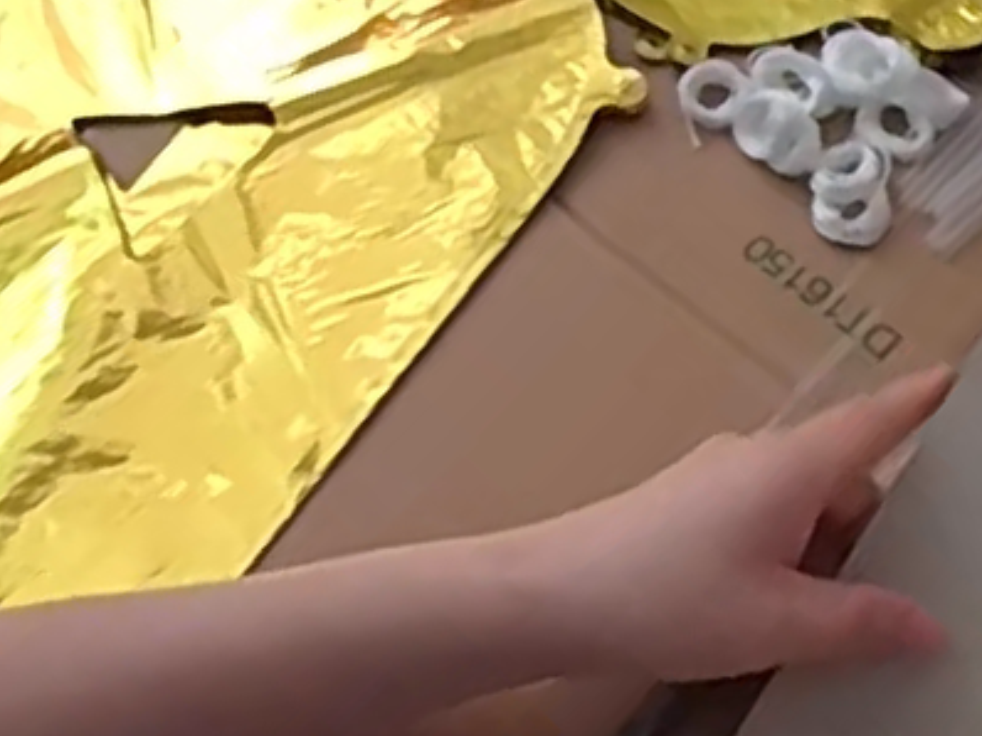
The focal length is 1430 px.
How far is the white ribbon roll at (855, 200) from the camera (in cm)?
50.6
